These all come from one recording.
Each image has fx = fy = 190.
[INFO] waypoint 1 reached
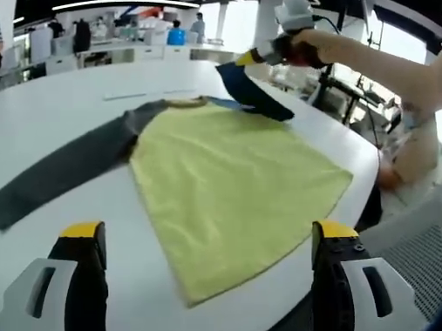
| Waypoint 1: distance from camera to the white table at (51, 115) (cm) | 31.1 |
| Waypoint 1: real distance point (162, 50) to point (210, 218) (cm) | 243.6 |
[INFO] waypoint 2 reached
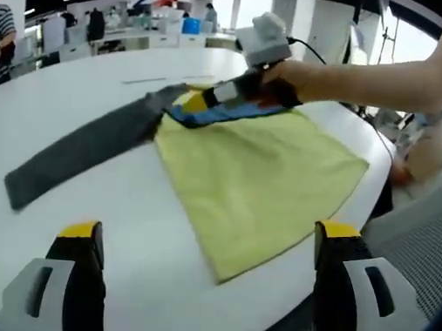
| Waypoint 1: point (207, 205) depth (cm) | 23.1 |
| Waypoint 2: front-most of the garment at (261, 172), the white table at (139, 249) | white table |
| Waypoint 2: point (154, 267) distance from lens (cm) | 14.3 |
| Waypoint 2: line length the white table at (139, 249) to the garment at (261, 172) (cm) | 18.4 |
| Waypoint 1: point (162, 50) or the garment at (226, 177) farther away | point (162, 50) |
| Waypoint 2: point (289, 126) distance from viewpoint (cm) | 36.1 |
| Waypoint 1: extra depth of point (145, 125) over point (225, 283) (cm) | 17.3 |
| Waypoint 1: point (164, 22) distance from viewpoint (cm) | 183.4 |
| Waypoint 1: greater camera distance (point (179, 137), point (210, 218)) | point (179, 137) |
